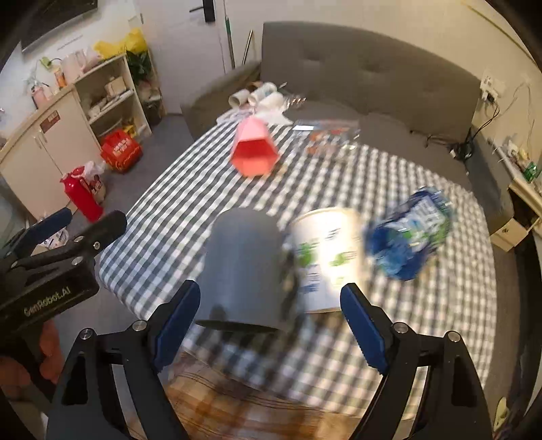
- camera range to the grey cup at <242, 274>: 142 mm
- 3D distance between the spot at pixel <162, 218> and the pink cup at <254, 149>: 158 mm
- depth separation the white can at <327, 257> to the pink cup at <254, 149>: 109 mm
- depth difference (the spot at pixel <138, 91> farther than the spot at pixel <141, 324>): 1222 mm
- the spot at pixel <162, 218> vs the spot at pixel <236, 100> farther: the spot at pixel <236, 100>
